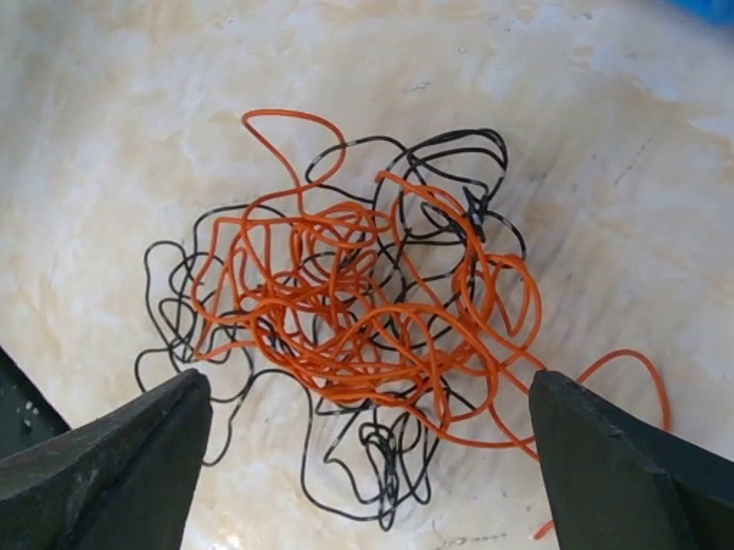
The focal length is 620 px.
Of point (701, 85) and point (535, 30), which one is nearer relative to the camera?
point (701, 85)

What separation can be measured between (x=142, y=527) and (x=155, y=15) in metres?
0.287

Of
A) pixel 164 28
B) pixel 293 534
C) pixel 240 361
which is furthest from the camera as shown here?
pixel 164 28

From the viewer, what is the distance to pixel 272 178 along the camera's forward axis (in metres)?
0.276

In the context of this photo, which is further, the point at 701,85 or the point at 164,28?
the point at 164,28

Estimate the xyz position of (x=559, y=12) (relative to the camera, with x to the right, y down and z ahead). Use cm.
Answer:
(6.9, -9.3, 22.0)

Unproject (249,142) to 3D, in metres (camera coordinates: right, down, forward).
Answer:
(-0.053, -0.059, 0.284)

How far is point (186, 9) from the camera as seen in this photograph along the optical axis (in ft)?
1.026

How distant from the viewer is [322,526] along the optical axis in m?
0.246

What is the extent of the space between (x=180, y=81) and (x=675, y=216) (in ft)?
0.770

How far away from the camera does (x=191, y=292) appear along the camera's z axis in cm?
29.2

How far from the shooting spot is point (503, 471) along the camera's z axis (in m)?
0.214

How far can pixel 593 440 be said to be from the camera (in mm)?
103

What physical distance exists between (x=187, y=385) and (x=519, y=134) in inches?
5.90

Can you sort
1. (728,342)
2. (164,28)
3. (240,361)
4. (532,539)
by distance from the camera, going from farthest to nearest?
(164,28) → (240,361) → (532,539) → (728,342)

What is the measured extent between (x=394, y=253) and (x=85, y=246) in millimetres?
184

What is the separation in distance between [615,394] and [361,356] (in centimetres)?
9.0

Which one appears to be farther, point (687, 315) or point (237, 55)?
point (237, 55)

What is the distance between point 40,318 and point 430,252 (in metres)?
0.233

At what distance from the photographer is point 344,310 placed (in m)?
0.237

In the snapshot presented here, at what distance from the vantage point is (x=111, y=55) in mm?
337

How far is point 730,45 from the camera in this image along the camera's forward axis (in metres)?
0.192

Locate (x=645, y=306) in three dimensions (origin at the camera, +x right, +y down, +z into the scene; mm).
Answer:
(90, 10, 197)
